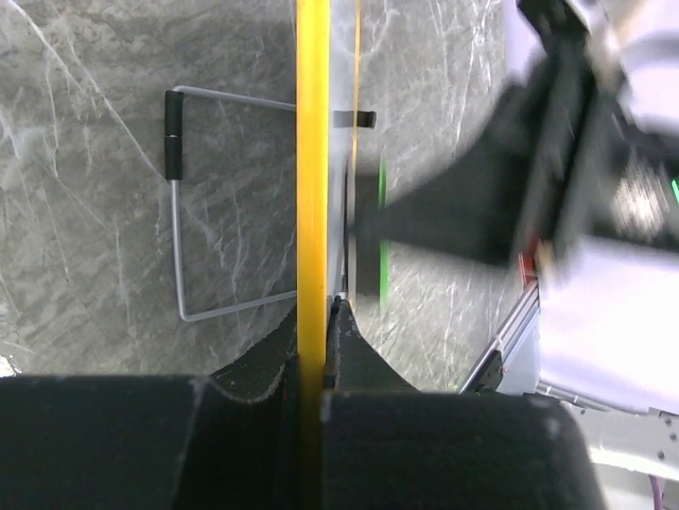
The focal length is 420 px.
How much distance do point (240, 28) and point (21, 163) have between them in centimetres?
16.2

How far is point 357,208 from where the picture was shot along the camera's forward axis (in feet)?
0.670

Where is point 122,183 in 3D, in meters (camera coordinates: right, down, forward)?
(-0.128, -0.044, 0.245)

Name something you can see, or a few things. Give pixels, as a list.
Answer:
- wire stand [176, 216]

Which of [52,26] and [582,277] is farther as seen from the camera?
[582,277]

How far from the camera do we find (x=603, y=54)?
0.173 meters

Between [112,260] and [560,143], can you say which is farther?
[112,260]

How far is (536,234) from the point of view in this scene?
187 millimetres

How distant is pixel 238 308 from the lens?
0.317 meters

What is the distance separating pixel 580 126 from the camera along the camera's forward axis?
0.575 feet

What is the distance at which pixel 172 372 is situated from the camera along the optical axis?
0.941 feet

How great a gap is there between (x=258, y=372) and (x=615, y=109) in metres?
0.183

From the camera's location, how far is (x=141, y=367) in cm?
27.1

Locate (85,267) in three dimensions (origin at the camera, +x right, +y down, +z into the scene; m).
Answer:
(-0.145, 0.005, 0.237)

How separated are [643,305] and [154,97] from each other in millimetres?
795

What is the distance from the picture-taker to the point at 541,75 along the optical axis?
0.582 feet

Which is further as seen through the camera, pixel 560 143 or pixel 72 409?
pixel 560 143

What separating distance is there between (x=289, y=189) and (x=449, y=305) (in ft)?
1.049
